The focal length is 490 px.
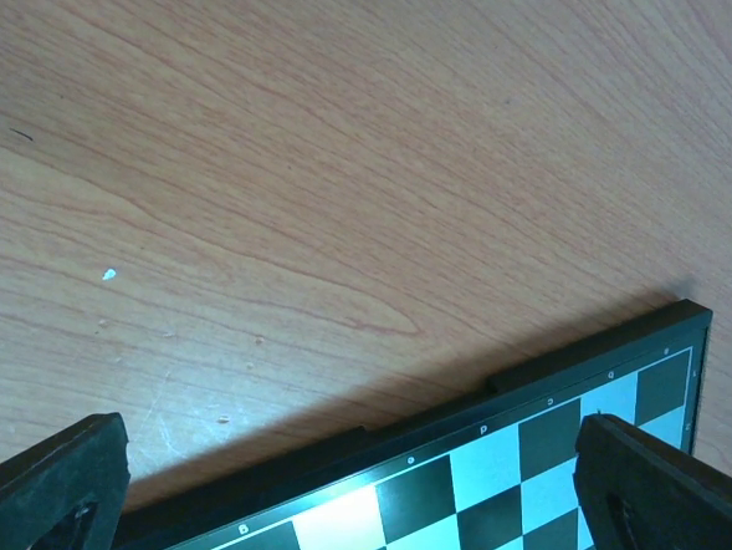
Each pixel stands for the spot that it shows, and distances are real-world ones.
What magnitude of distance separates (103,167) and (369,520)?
0.152m

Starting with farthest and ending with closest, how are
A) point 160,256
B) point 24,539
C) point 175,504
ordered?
point 175,504
point 160,256
point 24,539

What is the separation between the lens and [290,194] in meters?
0.151

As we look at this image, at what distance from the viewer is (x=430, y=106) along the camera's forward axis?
0.159m

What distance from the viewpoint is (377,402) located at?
0.188m

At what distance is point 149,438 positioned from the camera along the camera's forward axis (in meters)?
0.158

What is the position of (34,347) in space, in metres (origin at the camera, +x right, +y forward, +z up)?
(-0.096, 0.136, -0.021)

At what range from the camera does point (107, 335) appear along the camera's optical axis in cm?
14.3

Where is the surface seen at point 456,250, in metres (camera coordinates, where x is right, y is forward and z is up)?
(0.033, 0.180, 0.009)

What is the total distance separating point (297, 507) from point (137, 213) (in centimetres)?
11.1

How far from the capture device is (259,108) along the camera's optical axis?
0.139 m

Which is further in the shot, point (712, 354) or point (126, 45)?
point (712, 354)

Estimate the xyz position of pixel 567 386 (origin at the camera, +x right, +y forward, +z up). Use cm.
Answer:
(8.2, 20.1, -4.5)

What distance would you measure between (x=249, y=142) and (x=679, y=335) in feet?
0.656

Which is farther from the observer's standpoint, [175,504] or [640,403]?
[640,403]

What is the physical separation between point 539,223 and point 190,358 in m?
0.137

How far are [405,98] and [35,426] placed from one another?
15.3 centimetres

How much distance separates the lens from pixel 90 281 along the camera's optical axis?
13.7 cm

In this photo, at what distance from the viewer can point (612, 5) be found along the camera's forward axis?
0.563ft

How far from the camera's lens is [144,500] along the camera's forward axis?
16.4 centimetres

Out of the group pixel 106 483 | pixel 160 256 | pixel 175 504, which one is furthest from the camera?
pixel 175 504

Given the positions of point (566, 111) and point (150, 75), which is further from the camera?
point (566, 111)

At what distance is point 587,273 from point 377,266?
0.319 feet
